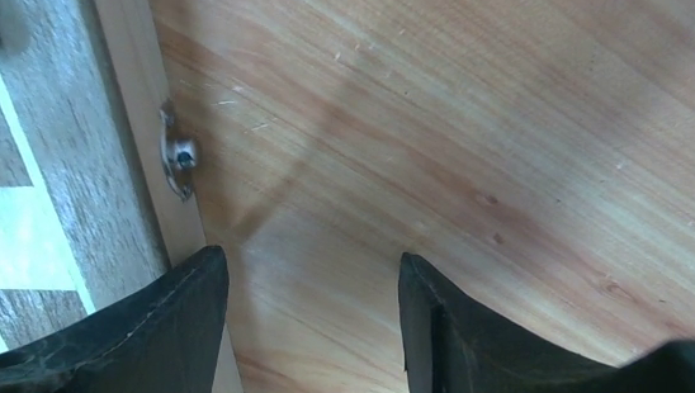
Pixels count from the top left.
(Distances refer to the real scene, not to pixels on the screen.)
Say how far the point at (132, 119) is from the point at (214, 74).
Answer: 2.2 centimetres
How far apart are the point at (62, 46) and the point at (42, 264) in real space, point to point?
Answer: 6.2 centimetres
How far is it from the point at (43, 38) over to the point at (549, 209)?
Answer: 12.3 centimetres
